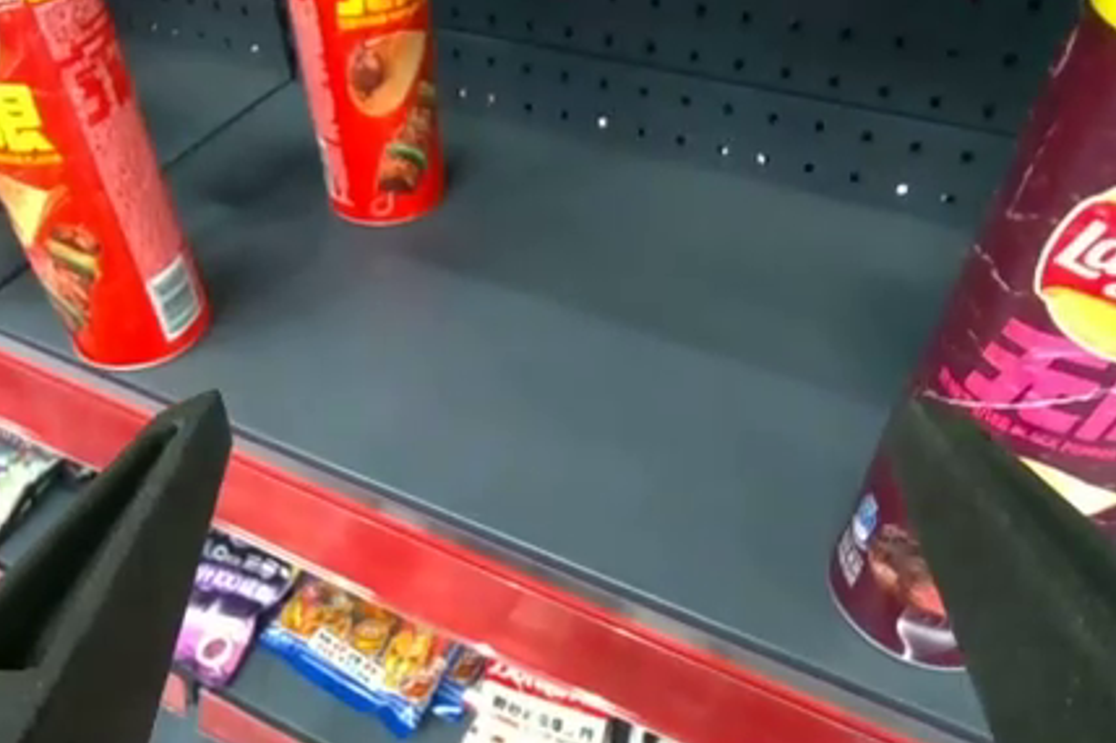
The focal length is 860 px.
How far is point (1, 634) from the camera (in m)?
0.082
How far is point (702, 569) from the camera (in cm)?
31.1
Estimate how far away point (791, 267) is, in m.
0.429
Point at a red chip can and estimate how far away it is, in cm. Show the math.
Pixel: (389, 48)
Edges: (308, 106), (433, 94)
Size in the image = √((433 - 308)² + (106 - 94)²) = 126 px
Actual size ≈ 6.2 cm
Distance = focal length · actual size / size in the image = 860 · 6.2 / 126 = 42.3 cm
